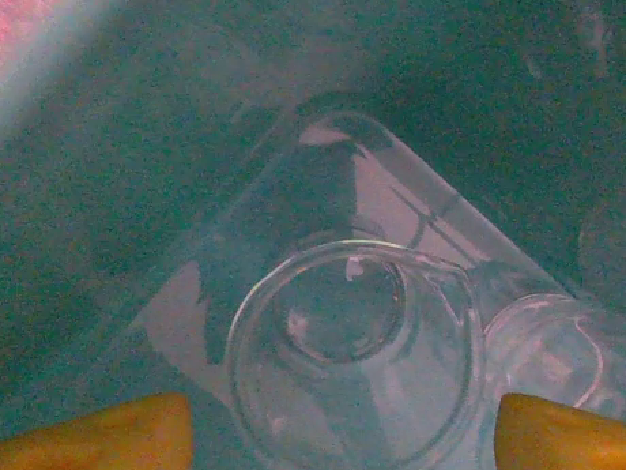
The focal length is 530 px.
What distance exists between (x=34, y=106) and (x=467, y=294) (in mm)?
138

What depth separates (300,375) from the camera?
0.161 meters

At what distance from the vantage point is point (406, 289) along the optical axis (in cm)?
15.9

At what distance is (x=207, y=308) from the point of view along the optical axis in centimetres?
15.9

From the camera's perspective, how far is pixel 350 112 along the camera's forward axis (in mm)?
155

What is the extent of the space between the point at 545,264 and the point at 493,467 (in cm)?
6.6

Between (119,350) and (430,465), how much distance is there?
10.1 cm

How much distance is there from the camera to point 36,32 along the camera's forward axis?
0.153 m

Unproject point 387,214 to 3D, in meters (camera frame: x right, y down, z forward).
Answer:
(0.022, -0.006, 0.157)

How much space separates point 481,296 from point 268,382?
0.226 ft

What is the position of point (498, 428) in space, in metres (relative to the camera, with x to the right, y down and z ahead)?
(0.032, 0.034, 0.092)

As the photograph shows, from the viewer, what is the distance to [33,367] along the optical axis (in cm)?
16.2

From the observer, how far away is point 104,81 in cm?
15.5

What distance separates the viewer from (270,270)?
0.158m
